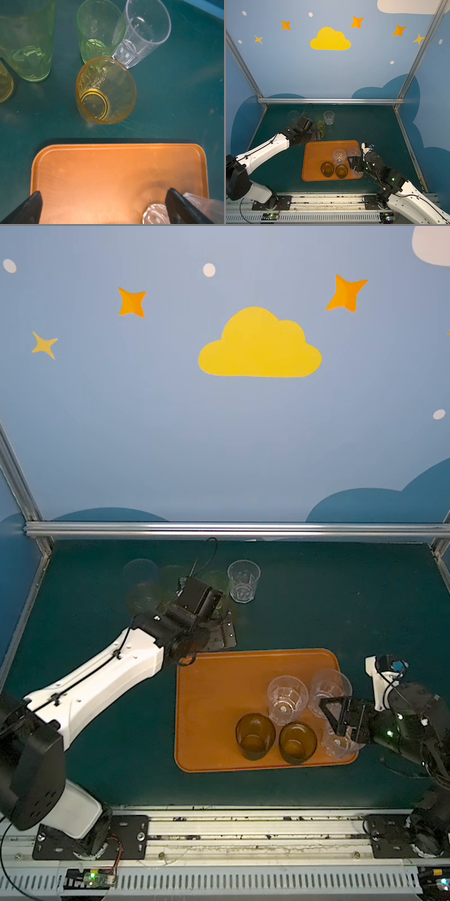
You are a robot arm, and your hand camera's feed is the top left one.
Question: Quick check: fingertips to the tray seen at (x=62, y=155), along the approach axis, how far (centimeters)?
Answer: approximately 11.4 centimeters

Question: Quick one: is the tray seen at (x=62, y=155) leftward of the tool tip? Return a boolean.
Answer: true

